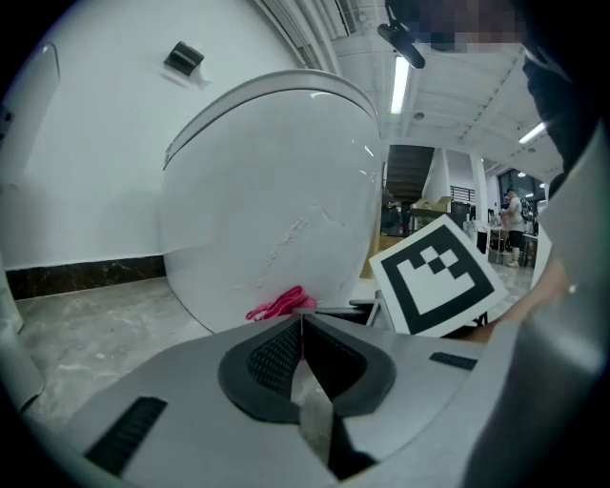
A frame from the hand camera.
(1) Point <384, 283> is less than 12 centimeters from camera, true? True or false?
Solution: True
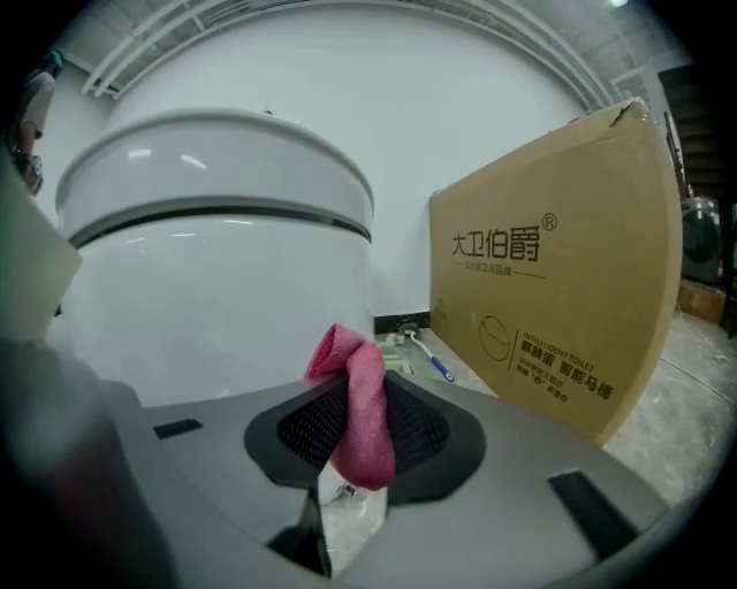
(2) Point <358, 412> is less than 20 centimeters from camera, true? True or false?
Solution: True
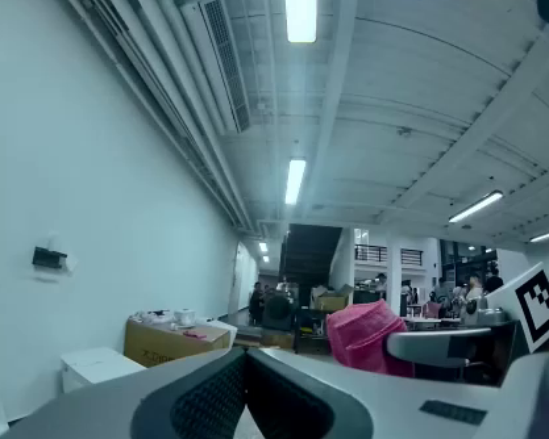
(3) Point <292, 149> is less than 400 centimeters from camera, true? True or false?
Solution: True
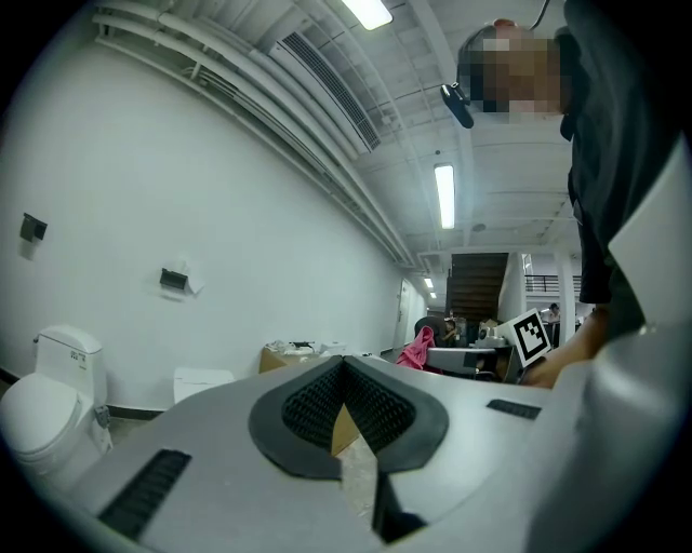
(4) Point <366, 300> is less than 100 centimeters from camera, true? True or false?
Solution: False
